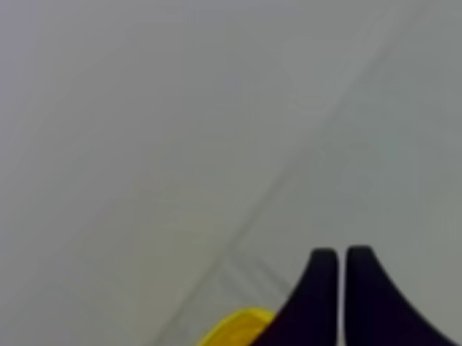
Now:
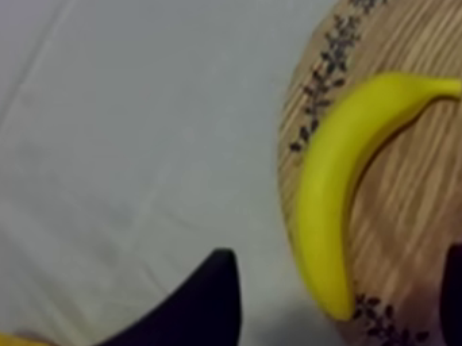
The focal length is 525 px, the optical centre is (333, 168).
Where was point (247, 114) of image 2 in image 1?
out of view
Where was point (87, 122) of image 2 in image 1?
[368, 192]
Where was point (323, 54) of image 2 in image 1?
out of view
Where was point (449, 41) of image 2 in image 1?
out of view
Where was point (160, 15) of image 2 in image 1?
[429, 123]
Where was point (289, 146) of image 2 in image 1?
out of view
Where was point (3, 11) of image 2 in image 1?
[303, 102]
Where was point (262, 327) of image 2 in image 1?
out of view
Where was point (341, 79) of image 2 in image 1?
out of view
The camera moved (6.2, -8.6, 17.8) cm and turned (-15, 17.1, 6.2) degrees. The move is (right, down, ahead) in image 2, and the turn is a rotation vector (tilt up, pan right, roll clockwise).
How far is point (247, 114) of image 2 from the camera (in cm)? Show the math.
In image 1: out of view, so can't triangulate
Depth by eye ~ 35.9 cm
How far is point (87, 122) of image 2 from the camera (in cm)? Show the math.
In image 1: (368, 192)
Lens distortion: too large to triangulate
Depth by eye ~ 40.3 cm
